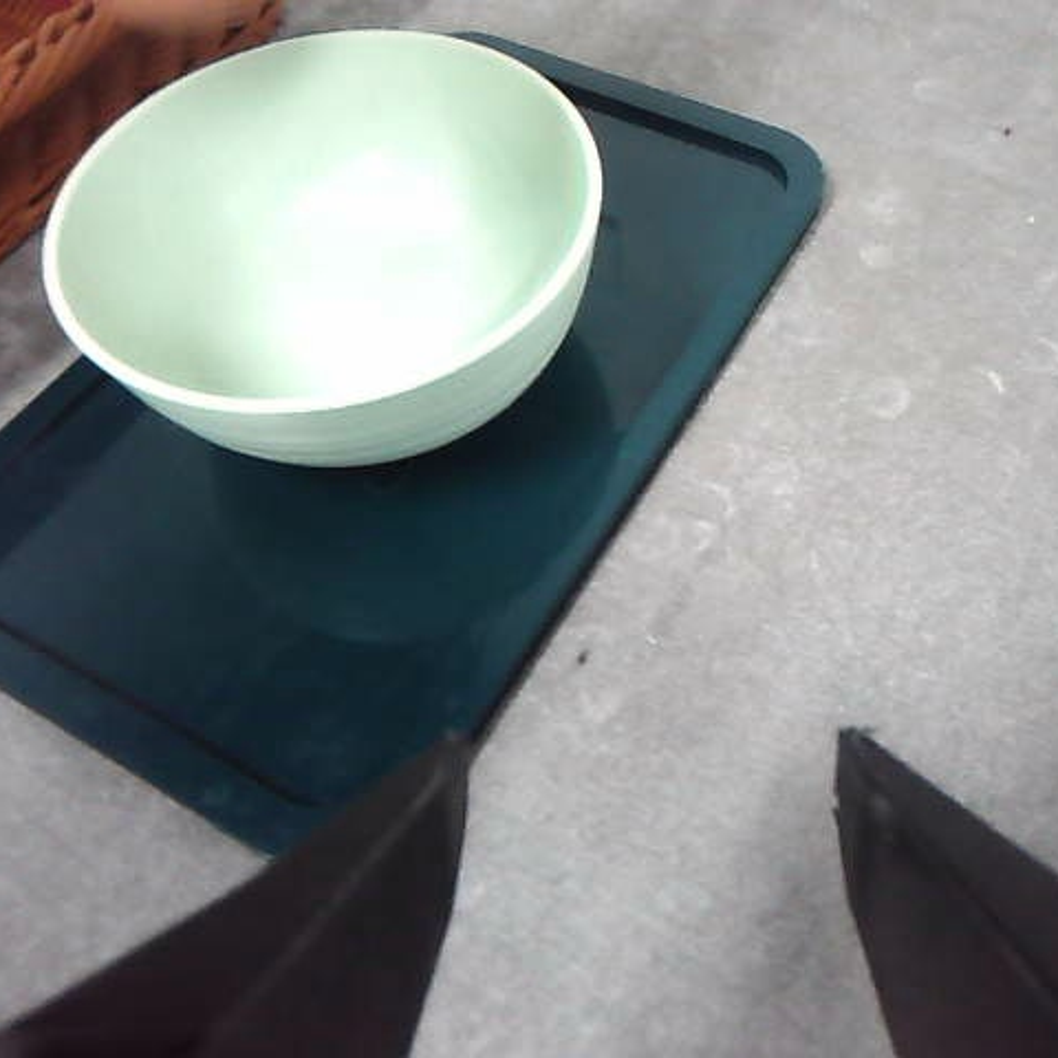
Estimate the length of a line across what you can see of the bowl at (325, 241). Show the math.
True size ≈ 12.6 cm
Edges: (42, 249), (594, 249)
Size in pixels = 594 − 42 = 552 px
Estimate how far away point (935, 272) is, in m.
0.310
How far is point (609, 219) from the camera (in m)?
0.320
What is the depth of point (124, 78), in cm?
31.3
